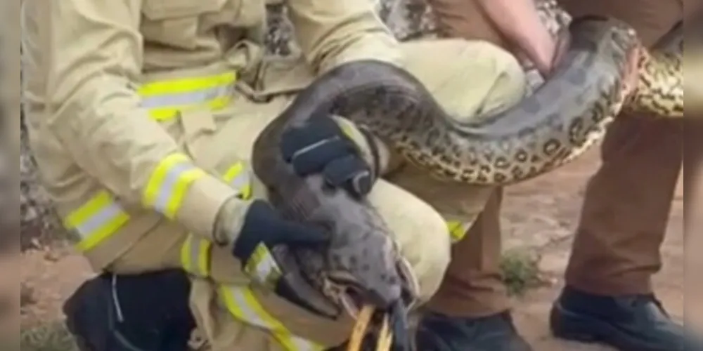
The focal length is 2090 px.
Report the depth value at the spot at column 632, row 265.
4.38m.
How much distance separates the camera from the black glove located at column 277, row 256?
3.49m.
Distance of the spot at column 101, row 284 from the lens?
3.83m.
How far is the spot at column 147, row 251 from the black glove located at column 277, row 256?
0.33m.
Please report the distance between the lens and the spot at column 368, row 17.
3.90m.
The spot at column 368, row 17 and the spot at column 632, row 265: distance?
0.88m.
